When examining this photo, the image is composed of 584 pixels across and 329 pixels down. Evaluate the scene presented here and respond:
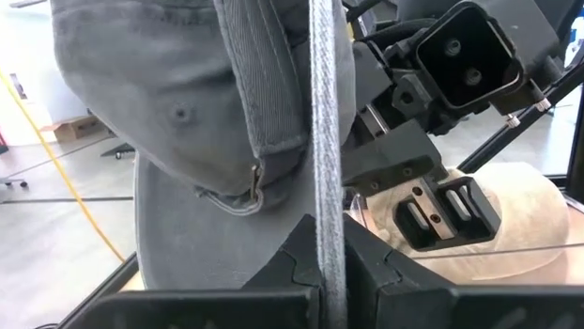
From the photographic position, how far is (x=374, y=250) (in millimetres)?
74

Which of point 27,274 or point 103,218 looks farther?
point 103,218

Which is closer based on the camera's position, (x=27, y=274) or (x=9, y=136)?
(x=27, y=274)

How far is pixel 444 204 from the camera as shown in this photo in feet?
0.53

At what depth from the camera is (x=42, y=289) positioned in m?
1.88

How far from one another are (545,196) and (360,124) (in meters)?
0.30

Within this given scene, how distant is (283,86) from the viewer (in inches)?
4.58

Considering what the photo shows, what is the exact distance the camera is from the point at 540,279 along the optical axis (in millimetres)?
329

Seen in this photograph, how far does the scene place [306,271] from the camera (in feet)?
0.21

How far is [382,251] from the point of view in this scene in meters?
0.07

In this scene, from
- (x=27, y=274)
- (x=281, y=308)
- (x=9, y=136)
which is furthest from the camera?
(x=9, y=136)

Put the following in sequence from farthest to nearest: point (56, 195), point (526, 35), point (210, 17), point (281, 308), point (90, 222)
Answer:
1. point (56, 195)
2. point (90, 222)
3. point (526, 35)
4. point (210, 17)
5. point (281, 308)

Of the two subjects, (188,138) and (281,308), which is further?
(188,138)

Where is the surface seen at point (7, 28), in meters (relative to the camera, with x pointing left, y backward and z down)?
(4.108, -4.419, -1.961)

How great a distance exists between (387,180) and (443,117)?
0.149 ft

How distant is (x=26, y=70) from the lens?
15.216 ft

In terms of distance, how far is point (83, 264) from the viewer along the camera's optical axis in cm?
207.2

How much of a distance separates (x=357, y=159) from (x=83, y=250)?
2689mm

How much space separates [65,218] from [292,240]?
3405 mm

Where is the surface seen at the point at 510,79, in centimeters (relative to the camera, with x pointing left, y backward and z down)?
(-10.0, -13.8, -3.9)

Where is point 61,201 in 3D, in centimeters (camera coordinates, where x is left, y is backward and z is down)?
(238.0, -311.8, 38.3)

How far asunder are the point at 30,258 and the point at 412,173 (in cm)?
296.1

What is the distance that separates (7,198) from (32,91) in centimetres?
222.3
